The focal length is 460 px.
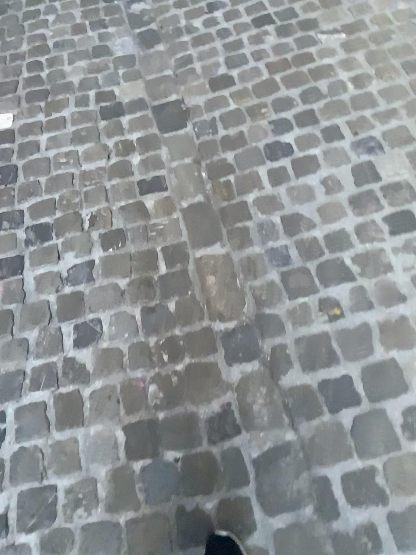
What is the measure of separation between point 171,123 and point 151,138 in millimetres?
102

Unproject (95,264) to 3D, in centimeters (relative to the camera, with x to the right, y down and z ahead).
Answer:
(-35, -2, 144)

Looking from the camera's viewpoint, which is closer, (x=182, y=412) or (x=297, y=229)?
(x=182, y=412)

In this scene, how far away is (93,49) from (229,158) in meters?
0.96

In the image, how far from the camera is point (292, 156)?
61.4 inches

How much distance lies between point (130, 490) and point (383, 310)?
79 cm

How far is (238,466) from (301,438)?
0.55ft

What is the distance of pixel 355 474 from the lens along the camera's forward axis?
105cm

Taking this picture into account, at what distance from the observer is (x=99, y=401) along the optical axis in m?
1.21

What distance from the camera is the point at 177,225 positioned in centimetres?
149

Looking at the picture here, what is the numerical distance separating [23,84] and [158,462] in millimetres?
1674

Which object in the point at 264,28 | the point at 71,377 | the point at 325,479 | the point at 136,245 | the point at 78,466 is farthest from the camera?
the point at 264,28

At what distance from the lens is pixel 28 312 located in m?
1.38

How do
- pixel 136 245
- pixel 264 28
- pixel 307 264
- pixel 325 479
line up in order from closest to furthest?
pixel 325 479 < pixel 307 264 < pixel 136 245 < pixel 264 28

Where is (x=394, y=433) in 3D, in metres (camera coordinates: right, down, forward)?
(0.44, 0.38, 1.08)

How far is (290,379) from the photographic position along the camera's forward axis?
118 cm

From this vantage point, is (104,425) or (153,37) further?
(153,37)

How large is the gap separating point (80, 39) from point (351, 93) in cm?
127

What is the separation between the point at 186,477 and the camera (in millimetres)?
1094

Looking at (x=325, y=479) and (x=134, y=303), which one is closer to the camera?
(x=325, y=479)

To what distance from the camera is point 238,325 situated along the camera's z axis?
1291 mm

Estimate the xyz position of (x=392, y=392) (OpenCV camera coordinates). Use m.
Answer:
(0.45, 0.29, 1.12)

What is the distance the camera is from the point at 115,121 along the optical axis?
1.79m
